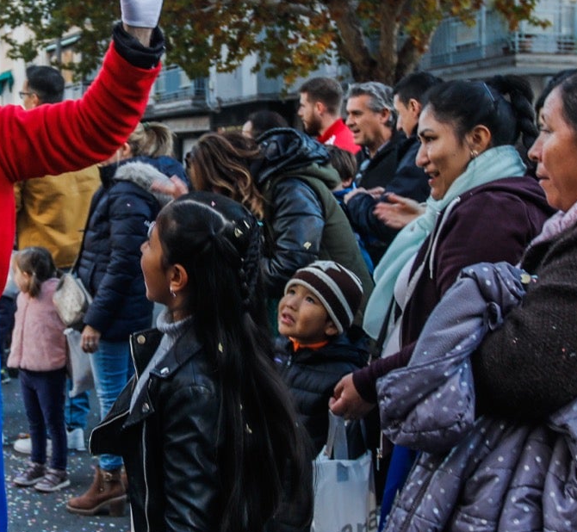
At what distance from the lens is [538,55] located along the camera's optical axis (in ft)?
73.2

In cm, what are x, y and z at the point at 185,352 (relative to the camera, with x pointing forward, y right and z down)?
(234, -23, 19)

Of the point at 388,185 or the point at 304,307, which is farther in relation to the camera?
the point at 388,185

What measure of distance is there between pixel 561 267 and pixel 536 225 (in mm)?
733

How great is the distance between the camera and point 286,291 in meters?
3.67

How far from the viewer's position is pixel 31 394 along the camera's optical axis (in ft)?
19.4

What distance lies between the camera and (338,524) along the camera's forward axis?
303 centimetres

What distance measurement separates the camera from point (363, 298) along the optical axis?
144 inches

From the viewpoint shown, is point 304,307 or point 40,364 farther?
point 40,364

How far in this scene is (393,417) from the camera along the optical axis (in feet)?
7.09

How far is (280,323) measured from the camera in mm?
3560

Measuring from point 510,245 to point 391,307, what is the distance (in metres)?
0.74

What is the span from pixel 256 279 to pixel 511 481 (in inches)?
34.2

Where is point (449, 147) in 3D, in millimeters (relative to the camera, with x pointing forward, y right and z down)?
(3124, 462, -341)

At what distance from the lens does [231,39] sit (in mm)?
12371

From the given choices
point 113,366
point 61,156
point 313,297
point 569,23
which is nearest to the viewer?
point 61,156

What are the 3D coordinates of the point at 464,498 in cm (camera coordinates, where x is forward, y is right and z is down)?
(218, 36, 48)

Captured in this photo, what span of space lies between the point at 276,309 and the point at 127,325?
900mm

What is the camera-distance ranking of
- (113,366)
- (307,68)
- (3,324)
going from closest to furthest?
(113,366), (3,324), (307,68)

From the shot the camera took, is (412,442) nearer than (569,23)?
Yes

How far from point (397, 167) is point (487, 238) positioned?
2345 millimetres

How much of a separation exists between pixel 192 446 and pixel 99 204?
11.8 feet

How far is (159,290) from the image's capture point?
97.1 inches
